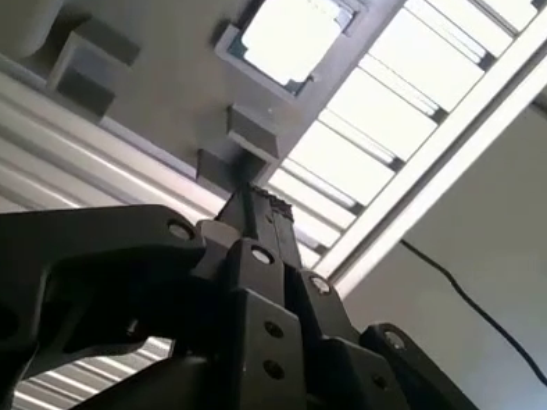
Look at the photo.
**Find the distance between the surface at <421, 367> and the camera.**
approximately 10.6 cm

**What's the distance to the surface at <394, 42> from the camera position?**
approximately 32.6 cm

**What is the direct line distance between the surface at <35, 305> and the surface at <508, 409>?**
approximately 197.3 cm

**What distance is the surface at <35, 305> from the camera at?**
approximately 7.2 cm

